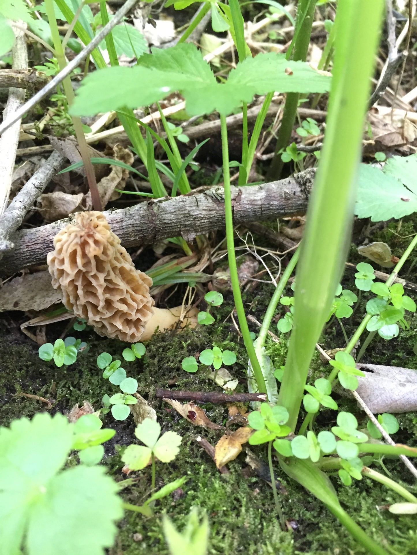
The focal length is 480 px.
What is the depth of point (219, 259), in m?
0.285
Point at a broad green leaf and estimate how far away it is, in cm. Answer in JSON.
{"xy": [193, 83], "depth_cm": 16.5}
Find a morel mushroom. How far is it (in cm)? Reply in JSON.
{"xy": [106, 282], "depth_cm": 22.9}
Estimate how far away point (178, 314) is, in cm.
27.2
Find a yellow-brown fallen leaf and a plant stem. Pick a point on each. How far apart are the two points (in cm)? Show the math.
Yellow-brown fallen leaf: at (193, 414), depth ≈ 21.2 cm
Plant stem: at (233, 263), depth ≈ 19.2 cm
Offset in the image plane ≈ 6.8 cm
Depth offset = 21.2 − 19.2 = 2.0 cm
Distance = √(offset in the image plane² + depth offset²) = √(6.8² + 2.0²) = 7.1 cm
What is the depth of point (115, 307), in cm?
22.9
